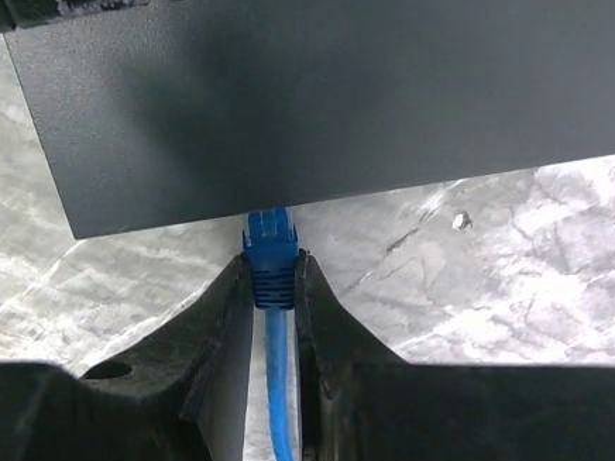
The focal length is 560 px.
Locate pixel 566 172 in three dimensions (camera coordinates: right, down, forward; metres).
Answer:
(0.071, -0.016, 0.153)

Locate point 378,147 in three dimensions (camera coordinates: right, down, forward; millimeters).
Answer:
(14, -17, 112)

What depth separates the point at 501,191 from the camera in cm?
15.3

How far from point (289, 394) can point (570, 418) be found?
0.499 feet

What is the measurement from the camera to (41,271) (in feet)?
0.481

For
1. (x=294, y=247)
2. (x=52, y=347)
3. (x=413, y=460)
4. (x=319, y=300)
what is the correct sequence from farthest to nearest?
(x=52, y=347) → (x=294, y=247) → (x=319, y=300) → (x=413, y=460)

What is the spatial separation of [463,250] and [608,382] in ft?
0.427

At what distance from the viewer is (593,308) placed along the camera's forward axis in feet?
0.590

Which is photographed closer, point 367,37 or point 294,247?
point 367,37

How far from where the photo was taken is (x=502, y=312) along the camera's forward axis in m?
0.175

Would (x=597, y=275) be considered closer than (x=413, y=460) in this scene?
No

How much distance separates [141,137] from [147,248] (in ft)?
0.165

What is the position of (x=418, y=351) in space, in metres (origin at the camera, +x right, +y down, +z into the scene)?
(0.035, 0.038, 0.179)

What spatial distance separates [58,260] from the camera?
145mm

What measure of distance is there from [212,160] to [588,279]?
0.127m

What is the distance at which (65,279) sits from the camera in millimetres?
149

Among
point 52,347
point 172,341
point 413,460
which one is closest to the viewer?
point 413,460

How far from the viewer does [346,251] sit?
15.6 centimetres

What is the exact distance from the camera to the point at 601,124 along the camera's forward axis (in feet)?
0.384

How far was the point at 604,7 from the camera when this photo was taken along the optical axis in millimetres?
103

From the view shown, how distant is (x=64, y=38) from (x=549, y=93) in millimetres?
93

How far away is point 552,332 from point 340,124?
0.117m

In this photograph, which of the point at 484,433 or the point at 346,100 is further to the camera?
the point at 346,100
